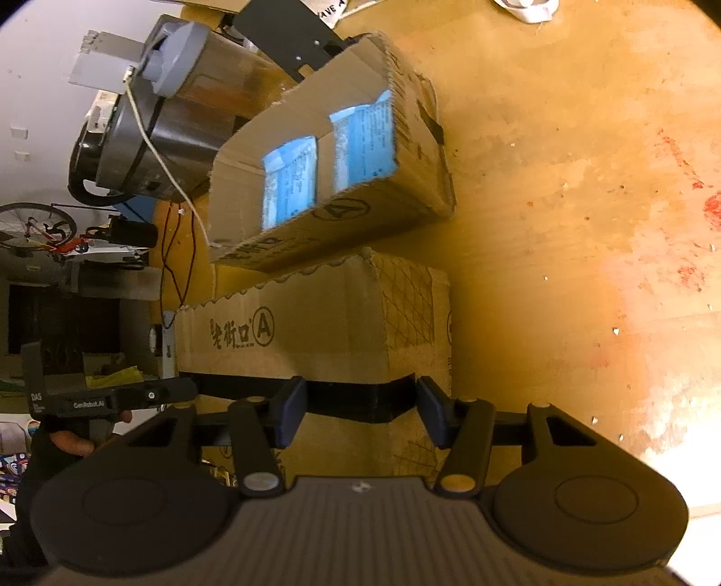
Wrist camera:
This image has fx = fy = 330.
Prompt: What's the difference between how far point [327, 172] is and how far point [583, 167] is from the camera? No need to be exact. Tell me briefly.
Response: Point [327, 172] sits 6 inches further back.

